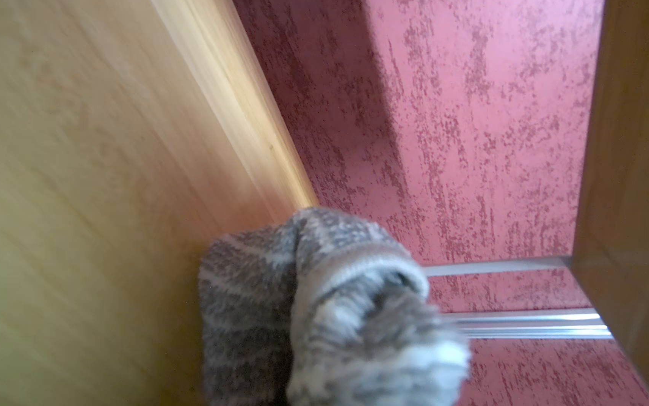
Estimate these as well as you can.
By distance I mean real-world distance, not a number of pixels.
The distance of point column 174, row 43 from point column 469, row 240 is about 0.46 metres.
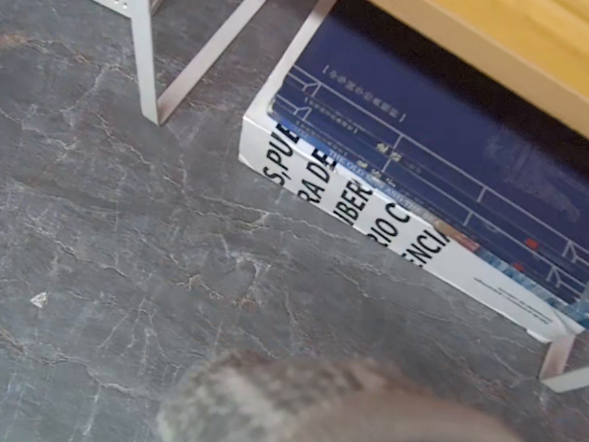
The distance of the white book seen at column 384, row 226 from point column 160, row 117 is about 0.16 metres.
